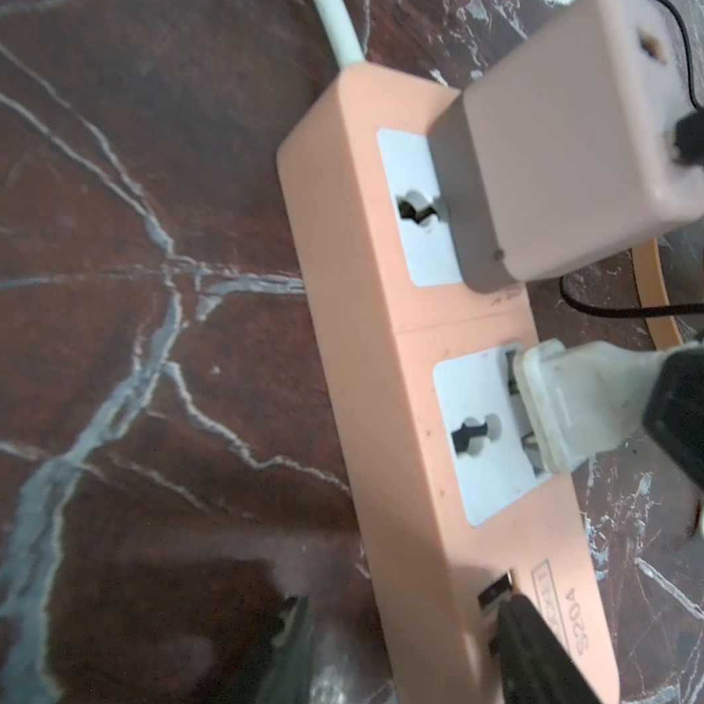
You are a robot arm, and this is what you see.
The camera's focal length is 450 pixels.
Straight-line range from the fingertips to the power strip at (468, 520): 2.3 centimetres.
